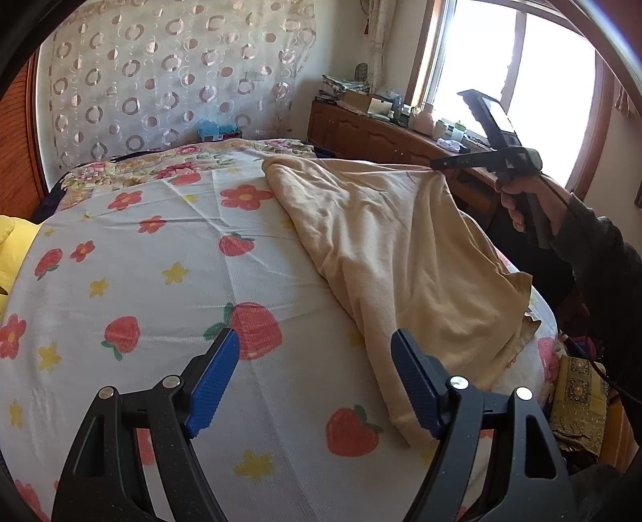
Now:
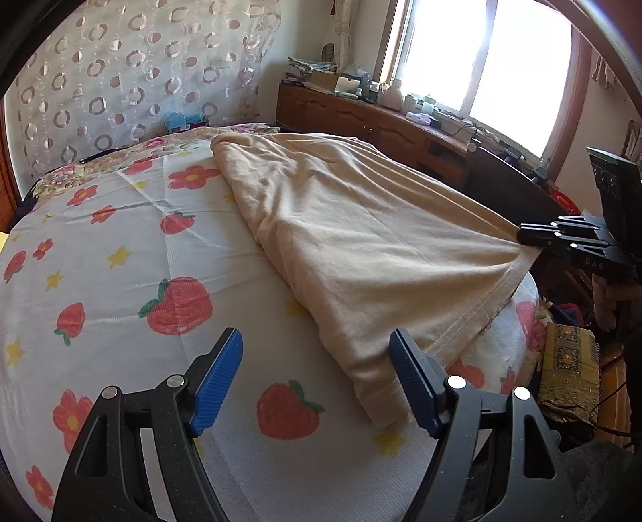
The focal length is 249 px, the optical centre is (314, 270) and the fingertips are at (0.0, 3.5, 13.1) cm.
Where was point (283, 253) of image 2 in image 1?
[349, 290]
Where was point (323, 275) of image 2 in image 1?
[382, 311]
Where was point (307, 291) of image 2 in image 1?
[368, 325]
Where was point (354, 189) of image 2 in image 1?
[402, 222]
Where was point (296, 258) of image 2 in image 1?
[361, 295]
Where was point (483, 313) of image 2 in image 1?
[508, 347]
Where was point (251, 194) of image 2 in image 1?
[312, 225]
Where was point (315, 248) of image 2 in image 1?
[377, 286]
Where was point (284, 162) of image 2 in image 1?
[338, 192]
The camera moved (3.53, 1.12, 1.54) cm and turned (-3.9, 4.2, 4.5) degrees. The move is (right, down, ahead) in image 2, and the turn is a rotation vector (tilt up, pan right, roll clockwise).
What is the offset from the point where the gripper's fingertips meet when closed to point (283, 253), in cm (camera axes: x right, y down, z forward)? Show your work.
In image 1: (349, 290)
Lens distortion: small
Corrected for the turn = (349, 290) rotated by (3.9, -4.2, -4.5) degrees = (331, 271)
Parallax in x = 331 - 283 = 48 px
Pixels from centre = 331 - 314 = 17 px
Depth = (focal length · move right - pixels from centre · move ahead) / parallax = (249 · 3.53 - 17 · 1.54) / 48 = (878.97 - 26.18) / 48 = 852.79 / 48 = 17.8 cm
Right of the camera = (x - centre x) · depth / focal length = (283 - 314) · 17.8 / 249 = -2.2 cm
Down from the camera = (y - centre y) · depth / focal length = (253 - 270) · 17.8 / 249 = -1.2 cm
From the fingertips = (right, down, depth) - fingertips = (-2.2, -1.2, 17.8) - (0.0, 3.5, 13.1) = (-2.2, -4.7, 4.7) cm
Is that point where the fingertips would close? no
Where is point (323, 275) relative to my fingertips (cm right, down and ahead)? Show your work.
In image 1: (382, 311)
Lens distortion: too large to triangulate
Depth by eye ≈ 15.2 cm
Right of the camera = (x - centre x) · depth / focal length = (323 - 314) · 15.2 / 249 = 0.5 cm
Down from the camera = (y - centre y) · depth / focal length = (275 - 270) · 15.2 / 249 = 0.3 cm
From the fingertips = (right, down, depth) - fingertips = (0.5, 0.3, 15.2) - (0.0, 3.5, 13.1) = (0.5, -3.2, 2.1) cm
Is that point where the fingertips would close? no
